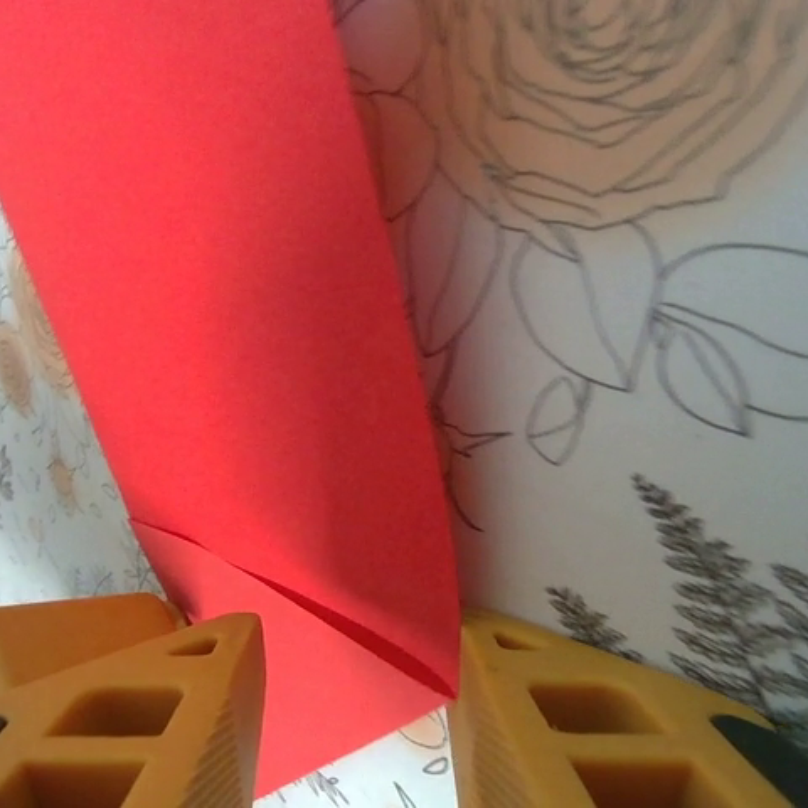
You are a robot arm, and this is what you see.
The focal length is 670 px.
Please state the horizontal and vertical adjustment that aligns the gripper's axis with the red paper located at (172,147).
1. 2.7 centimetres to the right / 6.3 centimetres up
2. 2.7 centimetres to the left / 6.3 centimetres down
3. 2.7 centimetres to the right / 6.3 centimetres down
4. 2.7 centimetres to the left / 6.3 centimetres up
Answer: 4
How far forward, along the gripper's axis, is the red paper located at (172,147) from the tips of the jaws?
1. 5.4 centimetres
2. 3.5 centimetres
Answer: 2
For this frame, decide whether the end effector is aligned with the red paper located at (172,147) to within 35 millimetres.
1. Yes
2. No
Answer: 2
